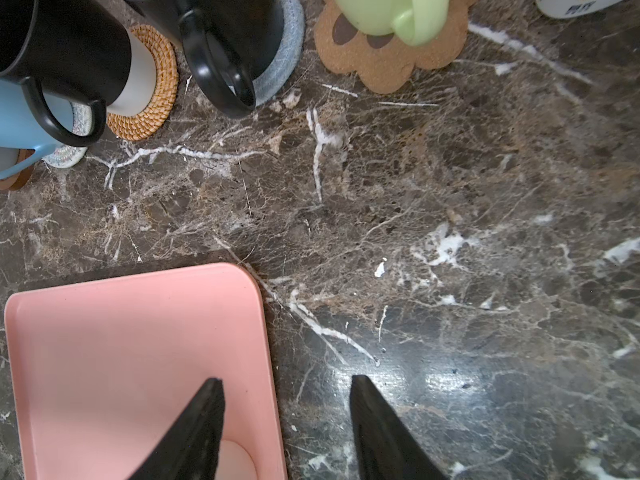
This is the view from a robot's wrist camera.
1. Must the end effector translate rightward to align with the light green cup?
yes
2. Must the end effector translate rightward to align with the pink tray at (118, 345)?
no
3. How far is the light green cup beyond where the jaws currently end, along the gripper axis? Roughly is fine.
5 inches
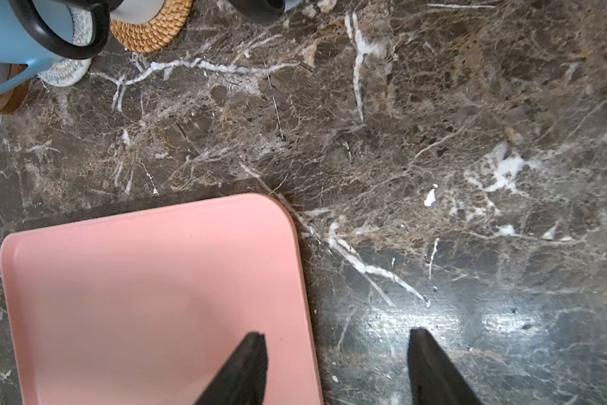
4. Must the end effector translate rightward to align with the cream woven coaster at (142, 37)?
no
5. Must the end effector translate rightward to align with the pink tray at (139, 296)?
no
6. How far is the pink tray beyond where the jaws currently end, along the gripper axis? Roughly is fine.
6 inches
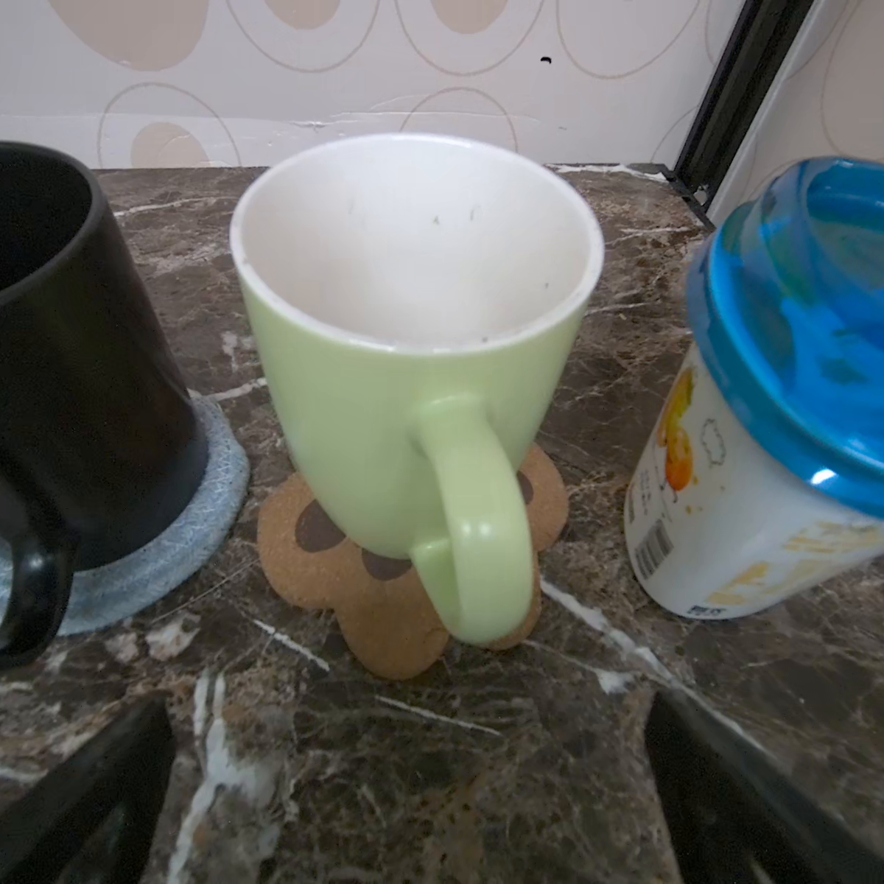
7. Must the end effector translate rightward to align with the paw-shaped coaster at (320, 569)?
no
8. How far is the light green cup beyond where the jaws currently end, along the gripper axis? Roughly is fine.
4 inches
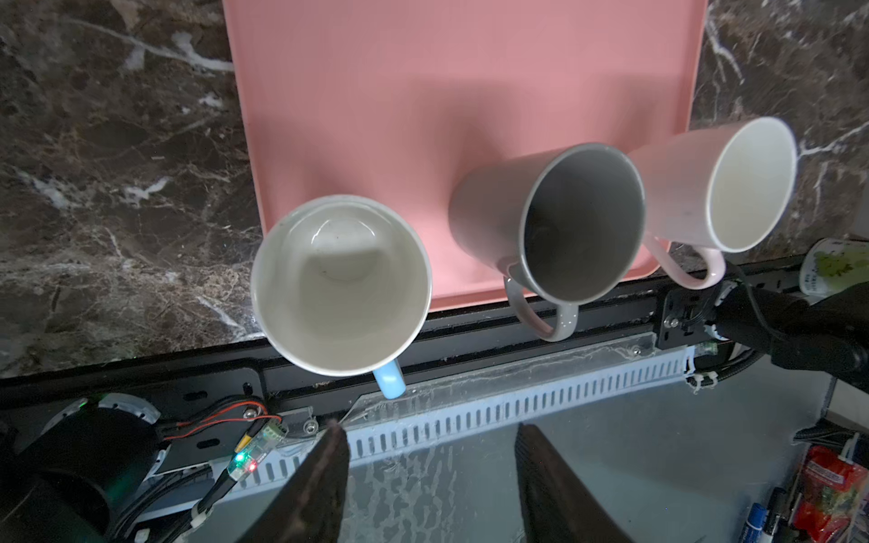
9. Must the end effector translate rightward to align with the pink handle at (713, 257)?
yes
10. How far is the blue-handled white mug beyond where the jaws currently end, along the gripper axis? Roughly is fine.
6 inches
